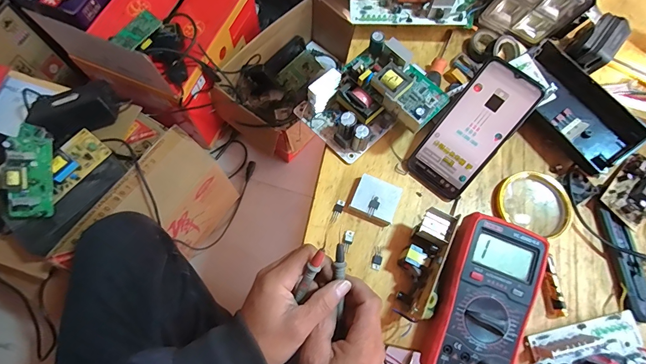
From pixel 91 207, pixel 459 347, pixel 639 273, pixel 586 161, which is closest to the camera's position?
pixel 459 347

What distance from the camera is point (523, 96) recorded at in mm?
404

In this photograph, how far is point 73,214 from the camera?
605 millimetres

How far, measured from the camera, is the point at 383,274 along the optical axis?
16.45 inches

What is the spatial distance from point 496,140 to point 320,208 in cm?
22.6

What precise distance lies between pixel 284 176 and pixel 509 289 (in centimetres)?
72.5

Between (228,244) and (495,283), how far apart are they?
0.74 metres

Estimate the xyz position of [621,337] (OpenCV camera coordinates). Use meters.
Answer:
(0.331, 0.173, 0.388)

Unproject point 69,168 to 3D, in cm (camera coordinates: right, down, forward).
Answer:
(-42.9, -2.2, 61.0)

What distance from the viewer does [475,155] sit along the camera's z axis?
0.43m

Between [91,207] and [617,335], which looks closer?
[617,335]

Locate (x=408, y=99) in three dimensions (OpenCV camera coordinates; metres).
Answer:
(0.105, -0.102, 0.433)

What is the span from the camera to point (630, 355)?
0.38m

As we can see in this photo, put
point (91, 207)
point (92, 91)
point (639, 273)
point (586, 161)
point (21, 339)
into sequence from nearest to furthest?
point (639, 273)
point (586, 161)
point (91, 207)
point (92, 91)
point (21, 339)

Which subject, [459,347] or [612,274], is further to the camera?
[612,274]

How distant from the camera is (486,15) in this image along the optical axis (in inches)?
19.96

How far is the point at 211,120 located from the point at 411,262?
771 mm

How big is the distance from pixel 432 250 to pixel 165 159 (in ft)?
1.68

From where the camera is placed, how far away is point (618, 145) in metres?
0.45

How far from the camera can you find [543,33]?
1.662 feet

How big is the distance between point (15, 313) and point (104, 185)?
0.56m

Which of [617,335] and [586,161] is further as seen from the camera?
[586,161]

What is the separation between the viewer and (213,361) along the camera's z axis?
328mm
